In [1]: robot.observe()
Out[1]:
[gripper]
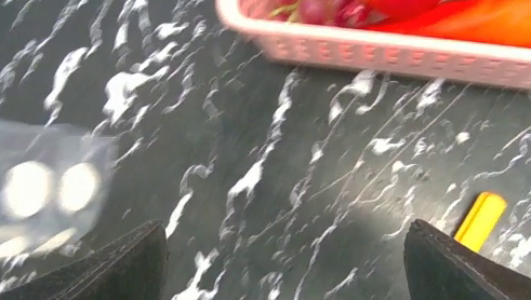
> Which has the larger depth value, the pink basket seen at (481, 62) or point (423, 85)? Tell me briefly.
That would be point (423, 85).
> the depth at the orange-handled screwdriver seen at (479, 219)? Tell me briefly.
29.4cm or so.
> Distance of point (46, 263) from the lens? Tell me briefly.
37.0cm from the camera.
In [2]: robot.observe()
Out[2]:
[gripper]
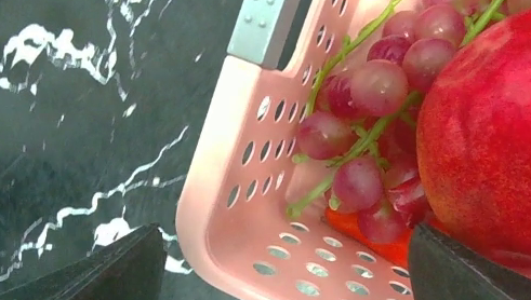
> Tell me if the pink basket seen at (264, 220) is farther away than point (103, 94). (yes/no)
no
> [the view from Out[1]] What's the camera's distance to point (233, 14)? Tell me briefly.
27.5cm.
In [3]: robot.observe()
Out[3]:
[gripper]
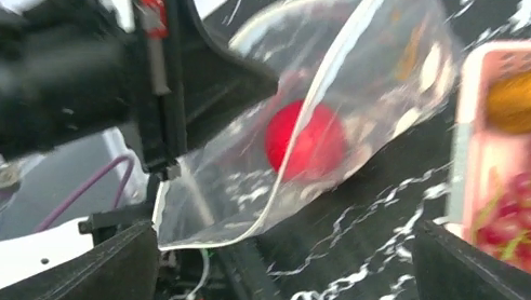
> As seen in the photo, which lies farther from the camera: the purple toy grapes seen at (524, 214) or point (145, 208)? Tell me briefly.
I'd go with point (145, 208).
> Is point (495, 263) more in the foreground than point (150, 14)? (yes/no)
yes
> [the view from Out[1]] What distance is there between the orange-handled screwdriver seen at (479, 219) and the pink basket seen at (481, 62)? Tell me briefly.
About 10.1cm apart.
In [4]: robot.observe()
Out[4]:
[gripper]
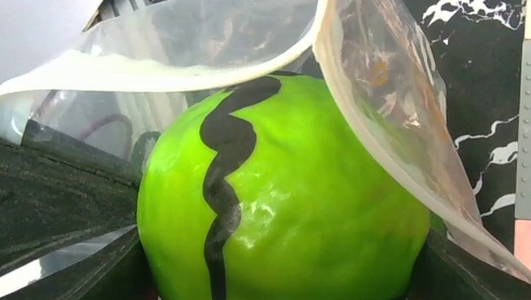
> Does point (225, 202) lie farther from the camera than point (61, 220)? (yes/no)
no
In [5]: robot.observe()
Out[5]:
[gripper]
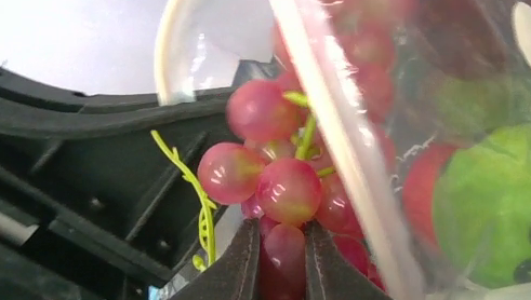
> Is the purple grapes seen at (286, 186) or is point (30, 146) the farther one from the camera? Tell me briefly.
That would be point (30, 146).
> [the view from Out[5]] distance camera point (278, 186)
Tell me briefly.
Somewhere near 12.8cm.
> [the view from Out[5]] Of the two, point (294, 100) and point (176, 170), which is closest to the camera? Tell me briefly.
point (294, 100)
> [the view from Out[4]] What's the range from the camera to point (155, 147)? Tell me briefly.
11.9cm, roughly.
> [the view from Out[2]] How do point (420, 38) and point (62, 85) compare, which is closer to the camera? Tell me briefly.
Closer: point (420, 38)
